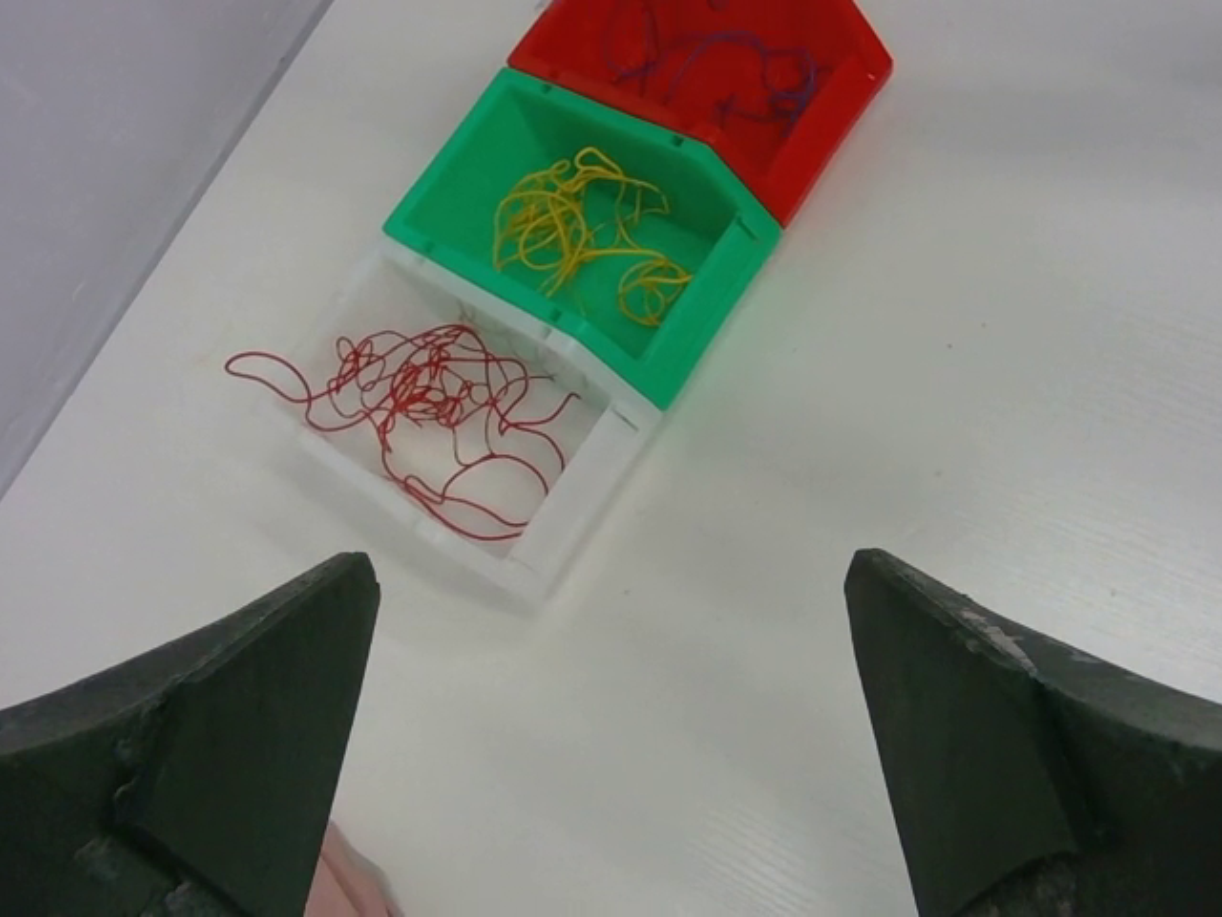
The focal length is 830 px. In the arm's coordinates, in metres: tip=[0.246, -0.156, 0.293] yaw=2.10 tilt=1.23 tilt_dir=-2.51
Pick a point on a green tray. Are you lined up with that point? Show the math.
Green tray: at (531, 125)
Going straight down, the gripper lands at: (780, 678)
Gap right in the picture ≈ -0.115 m
Gap up in the picture ≈ 0.313 m
Picture right, in the arm's axes = (cos(yaw), sin(yaw)) = (cos(2.10), sin(2.10)) = (-0.505, 0.863)
Picture up, in the arm's axes = (-sin(yaw), cos(yaw)) = (-0.863, -0.505)
Move = gap right × picture right + gap up × picture up = -0.115 × (-0.505, 0.863) + 0.313 × (-0.863, -0.505) = (-0.212, -0.257) m
New position = tip + move = (0.246, -0.156) + (-0.212, -0.257) = (0.034, -0.413) m
Distance to move = √((-0.212)² + (-0.257)²) = 0.333 m
Lined up (within 0.02 m)? 0.333 ≥ 0.02, so no
